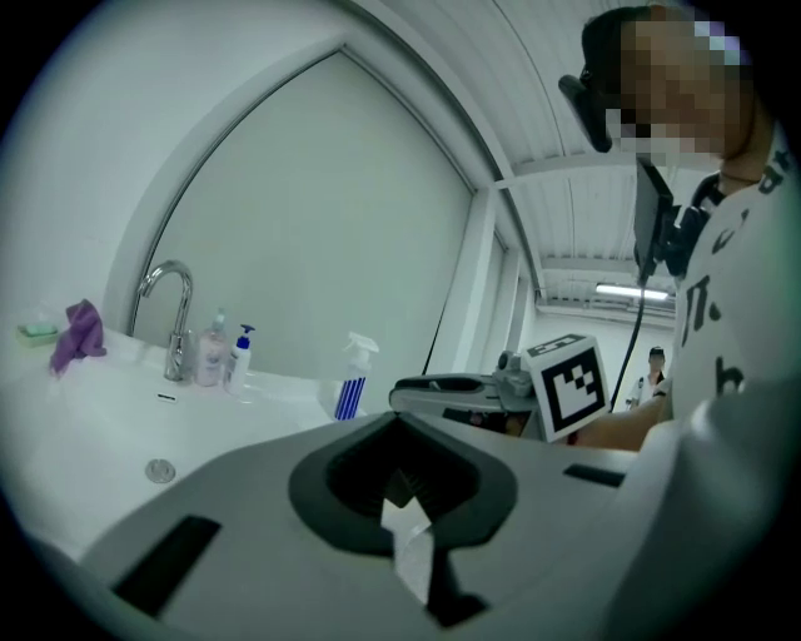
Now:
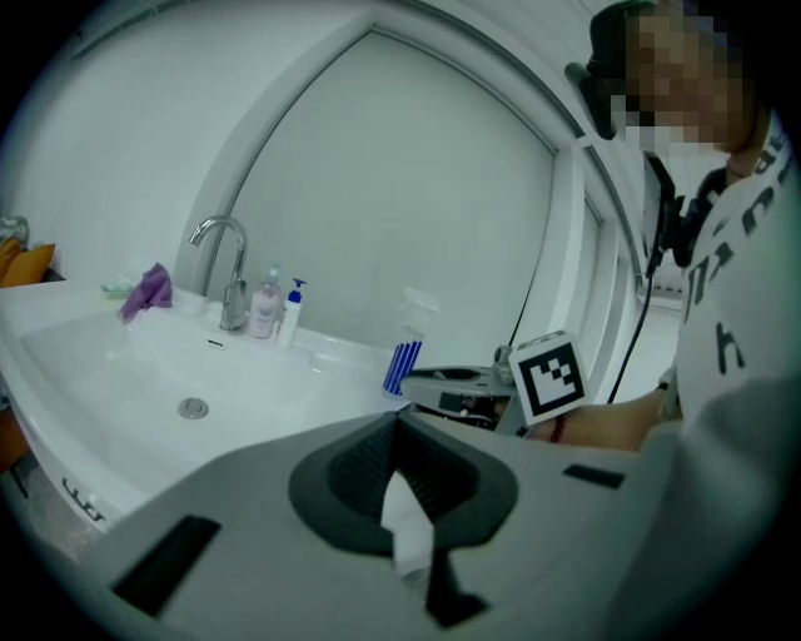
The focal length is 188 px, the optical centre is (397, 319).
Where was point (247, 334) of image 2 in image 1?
[195, 383]
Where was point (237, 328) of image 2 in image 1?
[182, 377]
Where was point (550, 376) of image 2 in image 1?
moved
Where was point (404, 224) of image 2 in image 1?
[338, 260]
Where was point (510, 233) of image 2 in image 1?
[428, 266]
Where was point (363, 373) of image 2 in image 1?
[312, 407]
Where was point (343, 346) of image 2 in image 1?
[289, 383]
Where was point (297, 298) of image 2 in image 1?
[245, 344]
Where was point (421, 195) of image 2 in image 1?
[354, 233]
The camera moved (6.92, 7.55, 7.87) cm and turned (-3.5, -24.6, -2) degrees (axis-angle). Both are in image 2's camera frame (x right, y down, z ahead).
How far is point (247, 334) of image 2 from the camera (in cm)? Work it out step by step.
Same point in image 1: (195, 383)
Lens distortion: too large to triangulate
Depth ≈ 40.2 cm
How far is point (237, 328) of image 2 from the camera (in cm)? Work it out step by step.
Same point in image 1: (182, 377)
Lens distortion: too large to triangulate
Depth ≈ 39.5 cm
